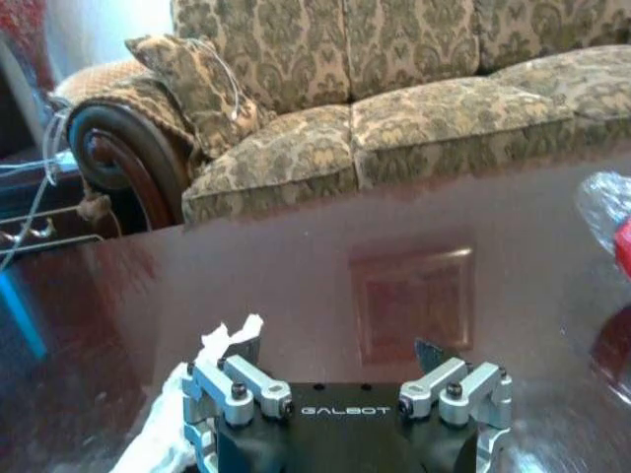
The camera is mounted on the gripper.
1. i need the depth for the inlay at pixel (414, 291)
31.8 centimeters.
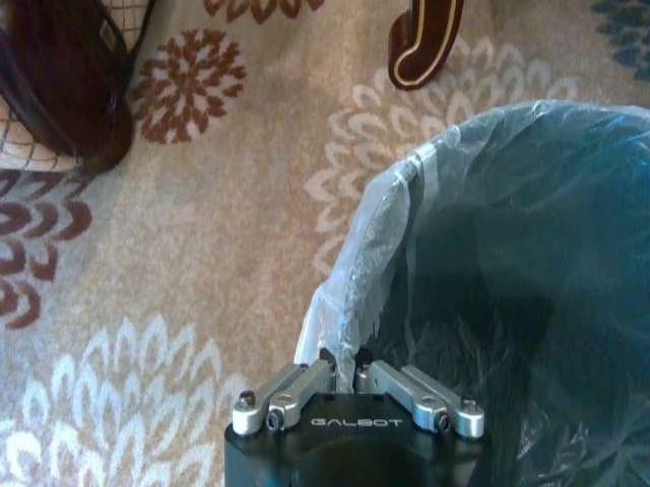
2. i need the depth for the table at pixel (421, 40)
47.7 centimeters.
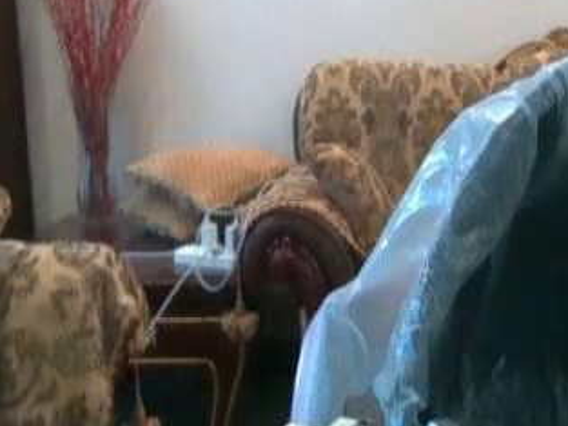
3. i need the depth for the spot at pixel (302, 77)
237.4 centimeters.
